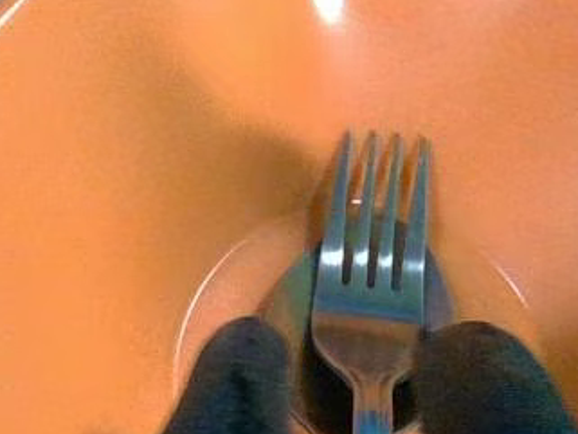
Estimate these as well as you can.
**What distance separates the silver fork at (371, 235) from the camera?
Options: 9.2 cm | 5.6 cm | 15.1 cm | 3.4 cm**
15.1 cm

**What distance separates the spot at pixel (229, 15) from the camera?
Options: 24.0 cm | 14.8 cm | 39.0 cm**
14.8 cm

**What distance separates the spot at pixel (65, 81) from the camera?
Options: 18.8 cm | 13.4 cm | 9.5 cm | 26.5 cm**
13.4 cm

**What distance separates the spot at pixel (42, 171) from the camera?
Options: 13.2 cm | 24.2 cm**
13.2 cm

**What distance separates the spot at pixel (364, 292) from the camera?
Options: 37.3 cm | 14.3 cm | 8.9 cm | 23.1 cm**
14.3 cm

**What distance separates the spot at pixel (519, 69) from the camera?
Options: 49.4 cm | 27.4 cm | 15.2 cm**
15.2 cm

